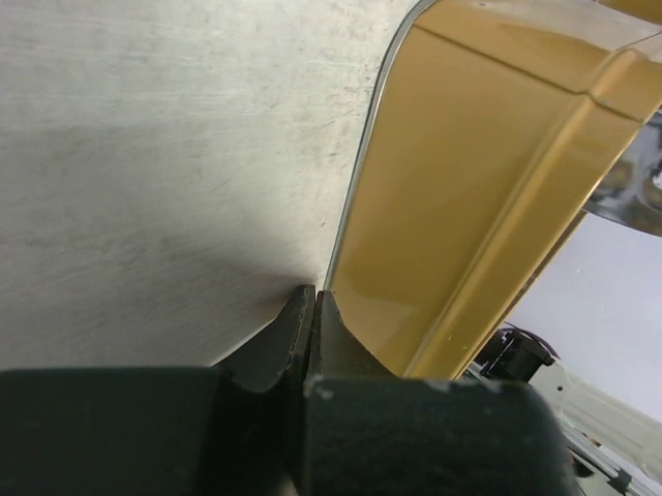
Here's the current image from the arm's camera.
The distance from the camera to the spot at pixel (302, 86) comes out to nine centimetres.
The distance from the camera to the spot at pixel (100, 275) comes out to eight centimetres.
The distance from the camera to the spot at pixel (603, 56) comes out to eight centimetres.
The distance from the camera to the spot at pixel (322, 86) comes out to nine centimetres.
The distance from the camera to the spot at pixel (179, 203) comes out to eight centimetres.
The distance from the camera to the spot at pixel (571, 187) comes out to nine centimetres.
